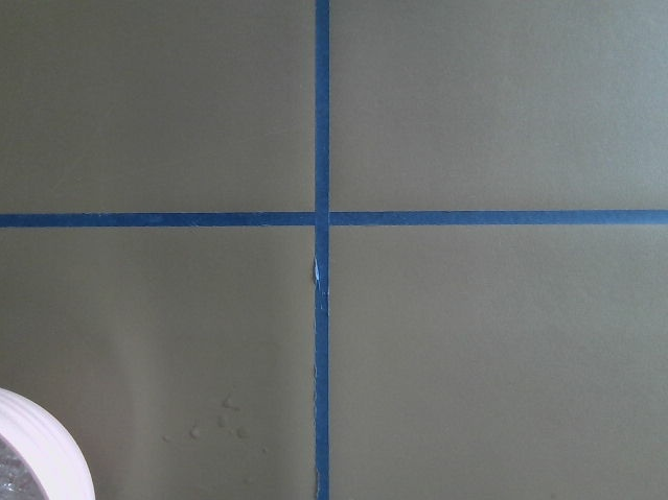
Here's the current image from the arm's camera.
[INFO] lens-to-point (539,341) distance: 34.6 cm
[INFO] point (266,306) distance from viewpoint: 35.1 cm
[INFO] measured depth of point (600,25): 33.9 cm
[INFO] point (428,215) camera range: 34.6 cm
